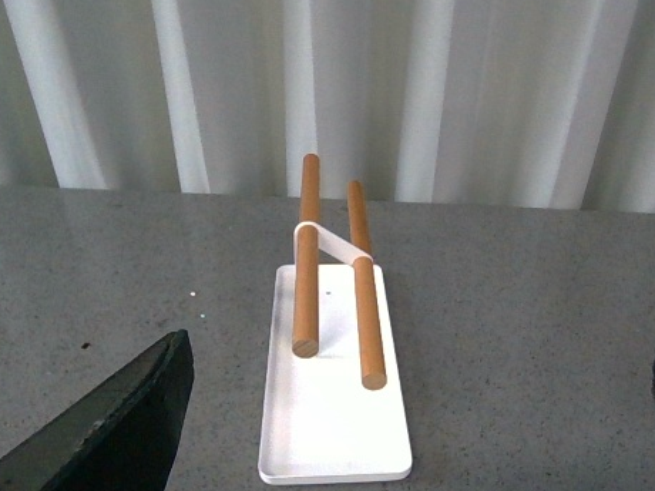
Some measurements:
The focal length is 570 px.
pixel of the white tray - [335, 443]
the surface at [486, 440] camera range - 413 millimetres
